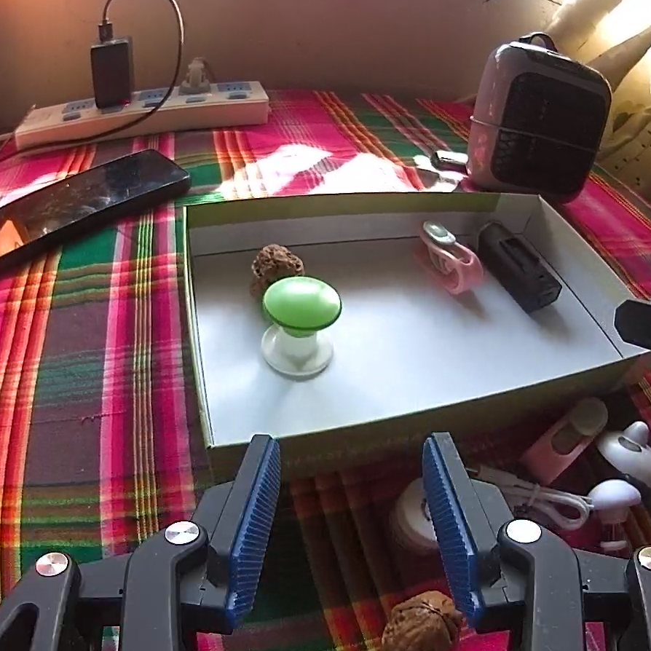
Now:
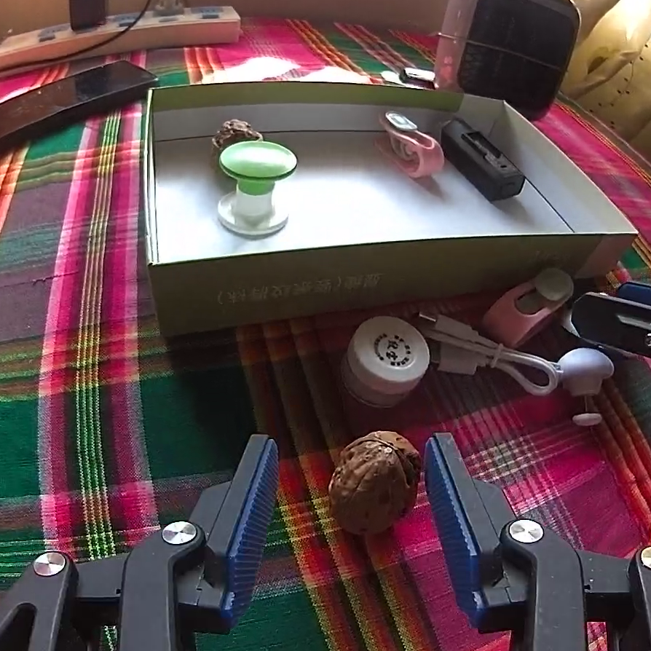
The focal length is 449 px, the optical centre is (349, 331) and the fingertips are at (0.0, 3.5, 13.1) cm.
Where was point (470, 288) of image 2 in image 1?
[509, 423]
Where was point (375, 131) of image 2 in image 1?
[412, 238]
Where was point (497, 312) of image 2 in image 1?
[535, 452]
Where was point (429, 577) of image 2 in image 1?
out of view
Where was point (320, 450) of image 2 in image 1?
[371, 598]
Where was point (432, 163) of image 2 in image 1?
[471, 278]
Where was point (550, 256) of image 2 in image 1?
[586, 386]
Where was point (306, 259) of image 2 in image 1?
[357, 430]
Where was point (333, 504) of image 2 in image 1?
out of view
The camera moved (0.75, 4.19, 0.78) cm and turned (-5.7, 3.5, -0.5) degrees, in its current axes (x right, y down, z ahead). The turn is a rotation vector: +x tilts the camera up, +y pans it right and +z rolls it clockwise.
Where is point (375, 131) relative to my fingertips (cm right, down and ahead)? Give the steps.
Match in image 1: (412, 238)
Lens distortion: too large to triangulate
Estimated depth ≈ 27.3 cm
Right of the camera ≈ 1.7 cm
Down from the camera ≈ -13.1 cm
From the fingertips = (right, down, depth) − fingertips = (1.7, -13.1, 27.3) − (0.0, 3.5, 13.1) = (1.7, -16.6, 14.2) cm
Between the fingers? no
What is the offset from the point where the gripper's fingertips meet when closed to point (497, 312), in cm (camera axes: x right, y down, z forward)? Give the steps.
Match in image 1: (535, 452)
Lens distortion: too large to triangulate
Estimated depth ≈ 17.3 cm
Right of the camera ≈ 5.9 cm
Down from the camera ≈ -0.8 cm
From the fingertips = (right, down, depth) − fingertips = (5.9, -0.8, 17.3) − (0.0, 3.5, 13.1) = (5.9, -4.3, 4.2) cm
Between the fingers? no
